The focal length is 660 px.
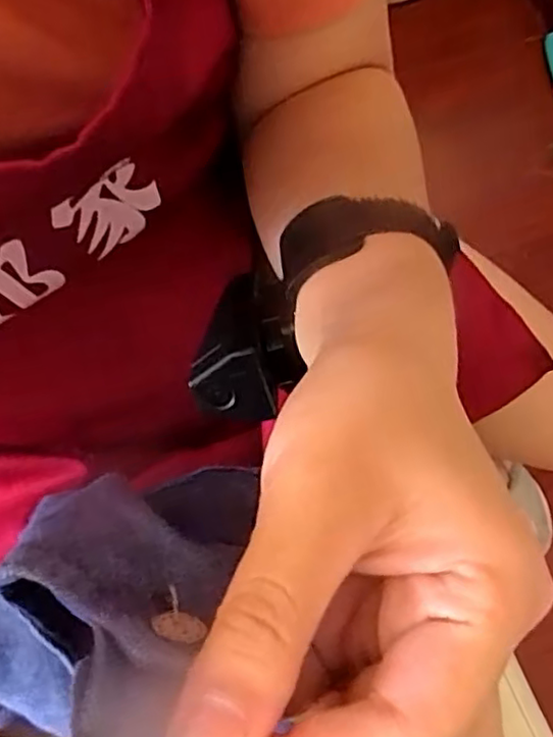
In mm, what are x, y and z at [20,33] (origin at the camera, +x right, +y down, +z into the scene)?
(-83, -108, 225)

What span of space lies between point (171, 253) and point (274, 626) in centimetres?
24.3

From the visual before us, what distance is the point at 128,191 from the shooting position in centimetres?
28.7

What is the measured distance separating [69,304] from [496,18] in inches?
45.49

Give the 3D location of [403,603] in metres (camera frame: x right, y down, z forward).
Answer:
(0.026, 0.049, 0.131)

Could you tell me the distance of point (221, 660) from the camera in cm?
11.6

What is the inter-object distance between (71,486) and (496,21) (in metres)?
1.18

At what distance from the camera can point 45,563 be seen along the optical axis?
0.463 feet

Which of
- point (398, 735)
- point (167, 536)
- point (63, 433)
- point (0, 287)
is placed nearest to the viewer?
point (398, 735)

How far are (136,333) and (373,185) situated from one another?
0.466 ft

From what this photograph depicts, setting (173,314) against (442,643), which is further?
(173,314)

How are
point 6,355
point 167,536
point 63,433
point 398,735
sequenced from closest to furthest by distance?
point 398,735
point 167,536
point 6,355
point 63,433

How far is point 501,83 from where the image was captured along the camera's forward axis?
3.918 feet

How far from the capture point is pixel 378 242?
0.22m

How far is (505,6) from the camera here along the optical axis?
3.882 ft

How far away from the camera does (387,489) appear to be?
134mm

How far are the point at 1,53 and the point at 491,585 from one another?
0.725 feet

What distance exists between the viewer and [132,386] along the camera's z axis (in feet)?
1.20

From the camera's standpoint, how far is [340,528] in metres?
0.13

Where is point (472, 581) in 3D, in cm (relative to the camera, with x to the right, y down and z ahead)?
(3.8, 4.1, 12.2)

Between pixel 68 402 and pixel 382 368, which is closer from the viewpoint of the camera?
pixel 382 368

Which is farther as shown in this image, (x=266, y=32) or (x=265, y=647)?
(x=266, y=32)

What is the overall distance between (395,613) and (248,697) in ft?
0.12
